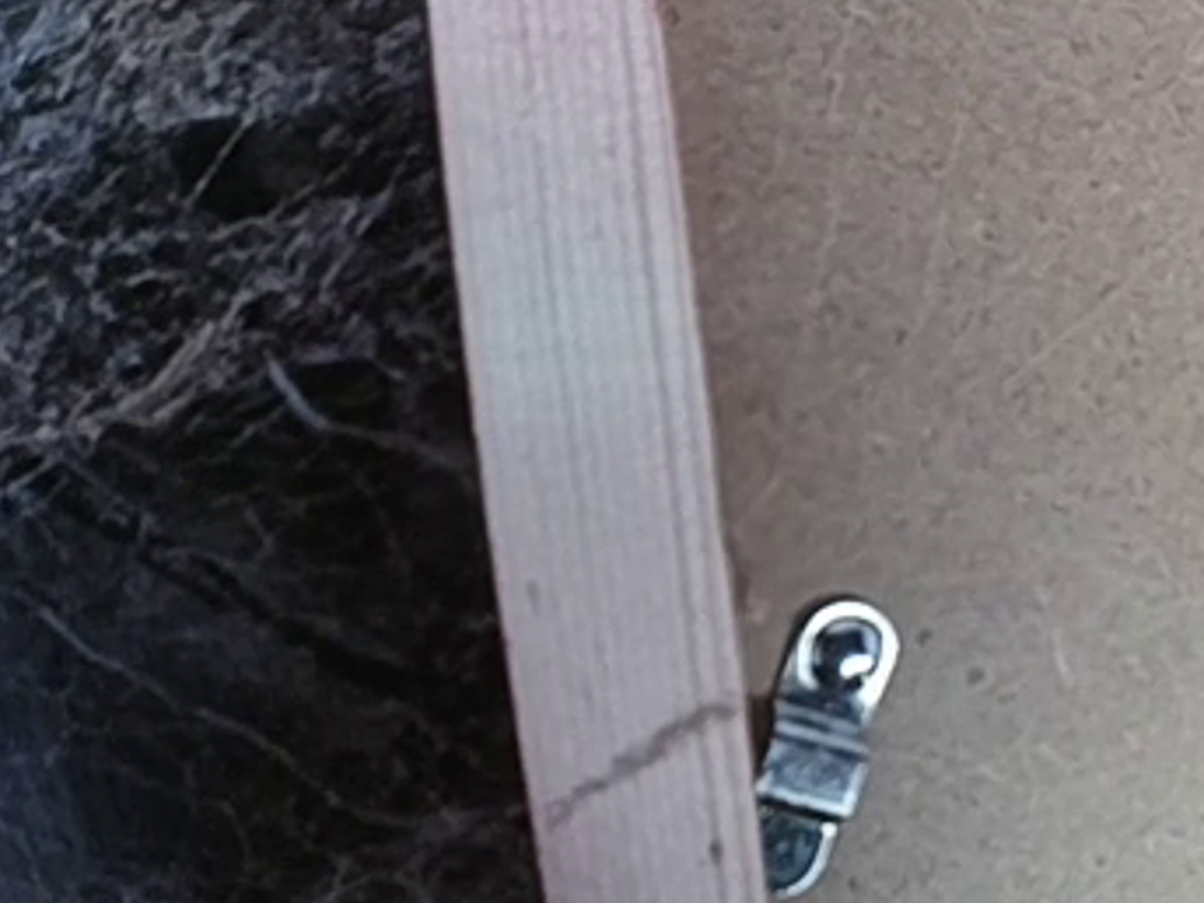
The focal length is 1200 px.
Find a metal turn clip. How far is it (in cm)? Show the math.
Pixel: (838, 659)
Endpoints: (778, 895), (855, 600)
Apparent size = sqrt((855 - 778)^2 + (895 - 600)^2) = 305 px
True size ≈ 2.6 cm
Depth = focal length * true size / apparent size = 1200 * 2.6 / 305 = 10.2 cm
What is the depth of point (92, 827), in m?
0.091
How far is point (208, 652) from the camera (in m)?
0.092
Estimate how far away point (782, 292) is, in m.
0.093
